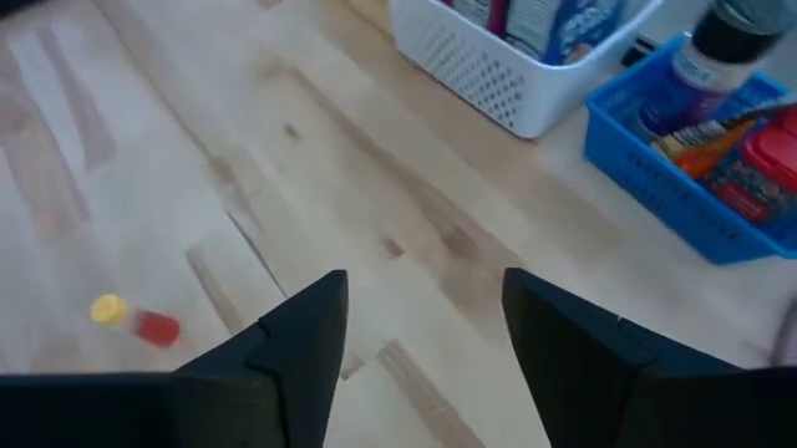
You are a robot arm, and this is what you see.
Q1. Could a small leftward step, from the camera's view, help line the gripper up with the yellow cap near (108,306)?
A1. yes

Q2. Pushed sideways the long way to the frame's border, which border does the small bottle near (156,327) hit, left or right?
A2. right

